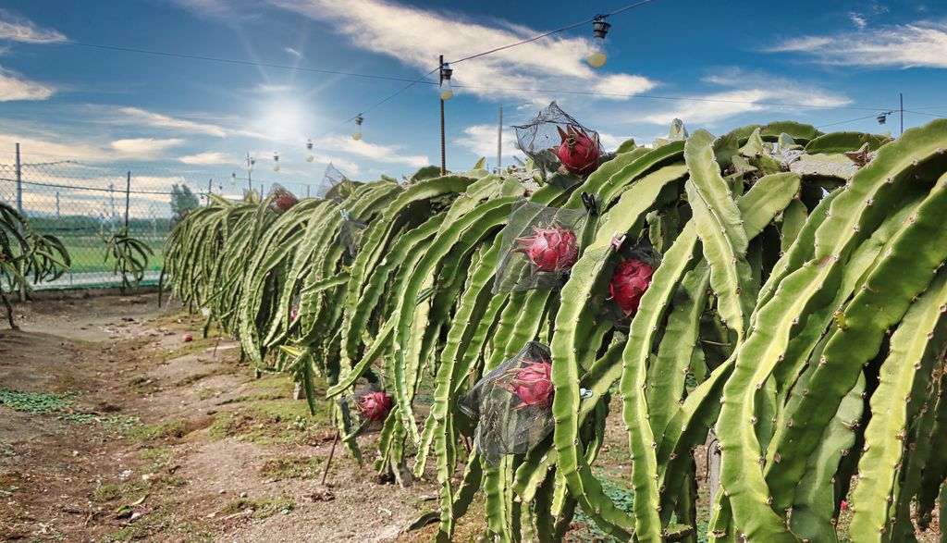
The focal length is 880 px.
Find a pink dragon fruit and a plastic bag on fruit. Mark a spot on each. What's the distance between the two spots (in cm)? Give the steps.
Pink dragon fruit: pixel (550, 248), depth ≈ 165.1 cm
Plastic bag on fruit: pixel (512, 403), depth ≈ 159.8 cm
Gap across the image ≈ 29.4 cm
Depth gap = 165.1 − 159.8 = 5.3 cm
Total distance = √(gap across the image² + depth gap²) = √(29.4² + 5.3²) = 29.9 cm
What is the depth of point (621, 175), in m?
1.679
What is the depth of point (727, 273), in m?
1.416
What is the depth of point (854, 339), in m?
1.217
